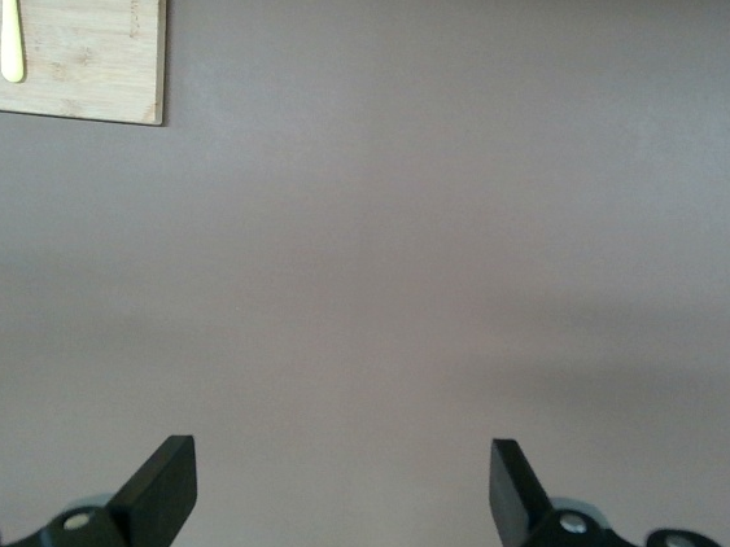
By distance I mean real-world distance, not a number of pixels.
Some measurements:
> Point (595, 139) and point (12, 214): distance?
675 mm
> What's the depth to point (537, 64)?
515 mm
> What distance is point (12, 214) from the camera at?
607 mm
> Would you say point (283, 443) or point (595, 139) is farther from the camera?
point (283, 443)
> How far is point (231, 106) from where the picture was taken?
557 mm
